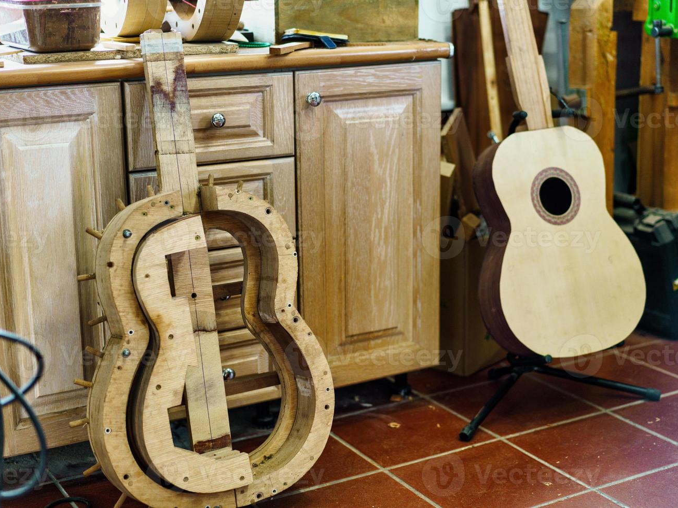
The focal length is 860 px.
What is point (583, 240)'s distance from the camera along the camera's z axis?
2.24 m

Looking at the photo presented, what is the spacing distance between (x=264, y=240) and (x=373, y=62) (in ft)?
1.83

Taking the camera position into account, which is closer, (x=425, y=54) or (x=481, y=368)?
(x=425, y=54)

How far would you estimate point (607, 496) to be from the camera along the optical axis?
1.89m

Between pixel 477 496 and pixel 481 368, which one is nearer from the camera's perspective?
pixel 477 496

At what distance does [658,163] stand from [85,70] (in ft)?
6.41

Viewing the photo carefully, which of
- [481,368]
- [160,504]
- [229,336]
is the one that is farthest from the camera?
[481,368]

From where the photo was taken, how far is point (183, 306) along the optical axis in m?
1.67

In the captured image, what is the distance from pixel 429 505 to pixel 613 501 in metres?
0.40

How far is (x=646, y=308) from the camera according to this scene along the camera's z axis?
9.36 feet

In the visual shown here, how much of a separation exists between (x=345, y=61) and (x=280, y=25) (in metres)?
0.20

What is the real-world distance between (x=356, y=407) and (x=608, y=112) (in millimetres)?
1164

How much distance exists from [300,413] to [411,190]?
0.65 m

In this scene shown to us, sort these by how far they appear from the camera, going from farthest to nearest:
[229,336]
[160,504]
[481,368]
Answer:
[481,368] > [229,336] > [160,504]

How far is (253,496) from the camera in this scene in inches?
70.8

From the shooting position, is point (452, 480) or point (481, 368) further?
point (481, 368)

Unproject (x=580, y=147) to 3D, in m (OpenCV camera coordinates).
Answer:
(0.64, -0.28, 2.27)

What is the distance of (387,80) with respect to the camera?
6.84ft

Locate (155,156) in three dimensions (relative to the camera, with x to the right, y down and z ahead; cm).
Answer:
(-38, -20, 177)

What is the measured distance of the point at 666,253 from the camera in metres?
2.68

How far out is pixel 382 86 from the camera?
2082 millimetres

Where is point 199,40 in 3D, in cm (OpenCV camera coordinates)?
(-33, -50, 201)

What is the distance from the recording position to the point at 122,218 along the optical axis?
1645 millimetres
